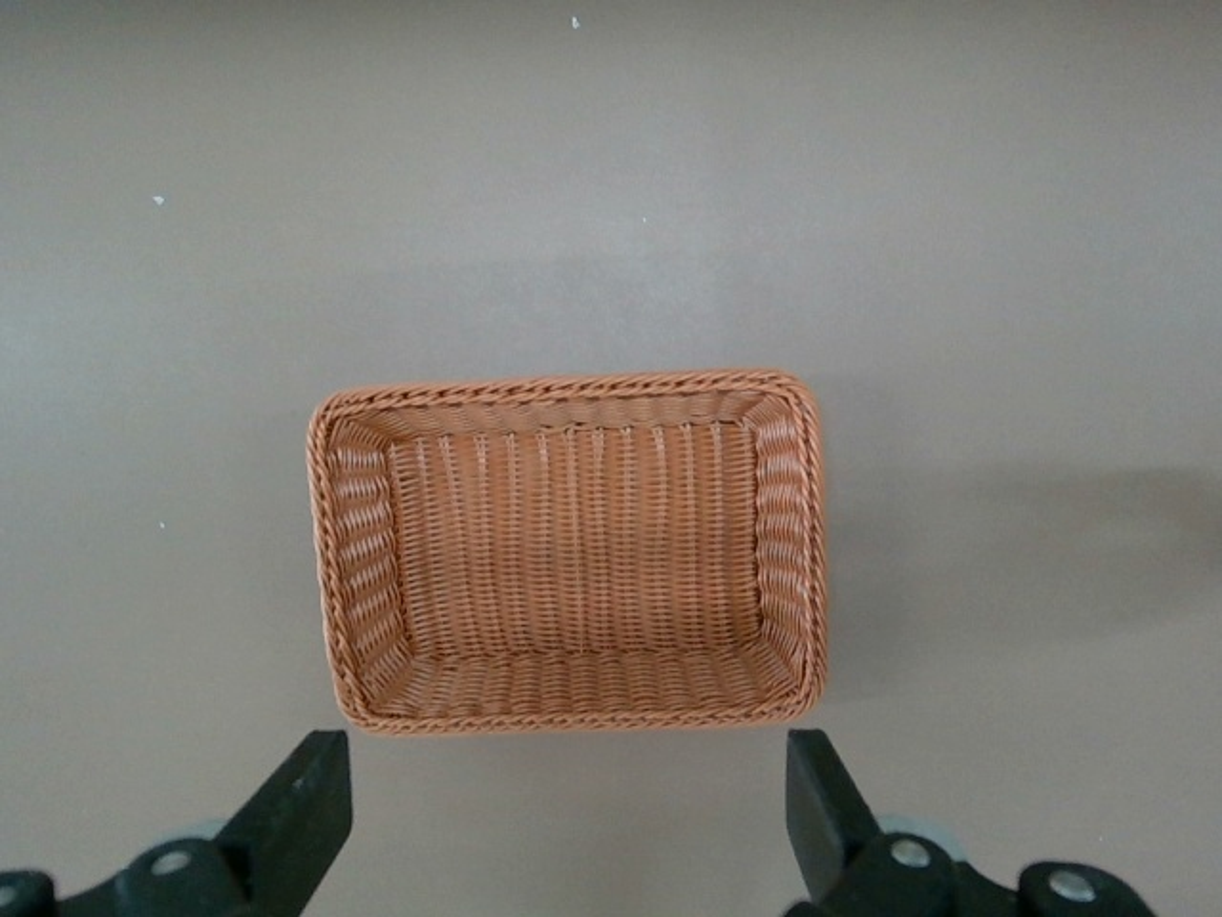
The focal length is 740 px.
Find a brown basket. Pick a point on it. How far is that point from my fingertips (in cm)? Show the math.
Where the fingertips would meet: at (570, 746), depth ~ 16.4 cm
Brown basket: at (587, 553), depth ~ 55.6 cm
Forward = object depth - fingertip depth = 55.6 - 16.4 = 39.2 cm
Right of the fingertips ~ -1.2 cm
Down from the fingertips ~ 0.2 cm
Straight-line distance = sqrt(forward**2 + right**2 + down**2) = sqrt(39.2**2 + (-1.2)**2 + 0.2**2) = 39.2 cm
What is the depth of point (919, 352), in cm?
53.9
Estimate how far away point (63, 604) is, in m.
0.576
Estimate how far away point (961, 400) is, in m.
0.542
